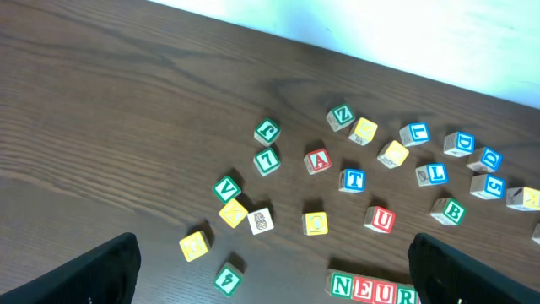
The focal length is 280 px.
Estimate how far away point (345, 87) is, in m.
0.476
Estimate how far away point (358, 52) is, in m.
0.483
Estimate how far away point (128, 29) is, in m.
0.472
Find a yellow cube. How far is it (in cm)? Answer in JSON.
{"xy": [233, 212], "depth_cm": 38.2}
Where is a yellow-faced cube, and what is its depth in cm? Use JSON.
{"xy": [194, 243], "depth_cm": 36.8}
